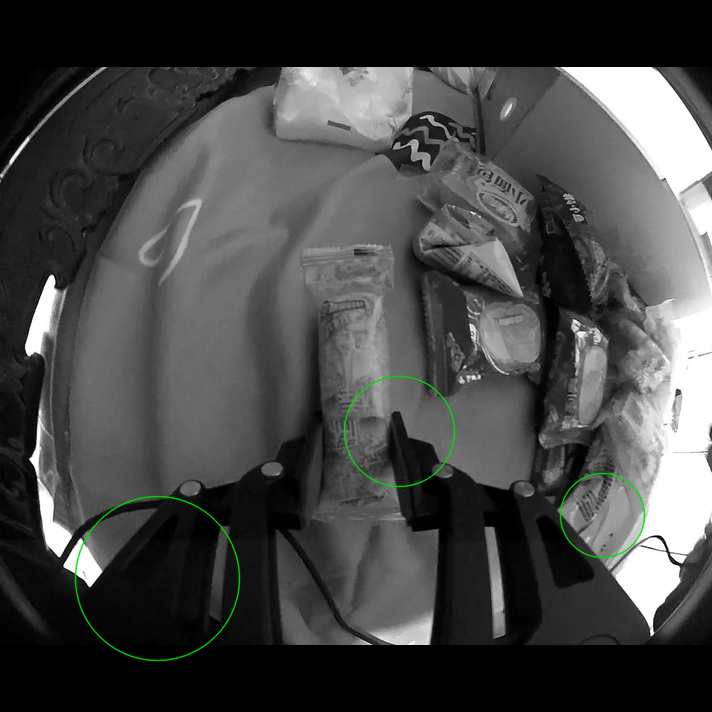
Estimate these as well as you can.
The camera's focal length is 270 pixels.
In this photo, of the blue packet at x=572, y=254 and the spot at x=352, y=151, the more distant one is the spot at x=352, y=151.
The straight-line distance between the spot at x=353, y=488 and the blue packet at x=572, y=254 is 6.2 inches.
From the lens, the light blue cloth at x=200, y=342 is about 4.4 inches away.
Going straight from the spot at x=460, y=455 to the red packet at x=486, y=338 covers 2.5 inches.
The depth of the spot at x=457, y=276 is 5.1 inches.
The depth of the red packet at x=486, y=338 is 4.8 inches.
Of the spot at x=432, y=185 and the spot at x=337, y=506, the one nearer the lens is the spot at x=337, y=506.
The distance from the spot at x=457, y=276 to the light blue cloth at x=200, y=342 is 5.0 inches.
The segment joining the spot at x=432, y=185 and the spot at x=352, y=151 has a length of 2.4 inches.
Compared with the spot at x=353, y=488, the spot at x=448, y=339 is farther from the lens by 1.2 inches.
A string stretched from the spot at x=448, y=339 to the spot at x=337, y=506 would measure 3.6 inches.
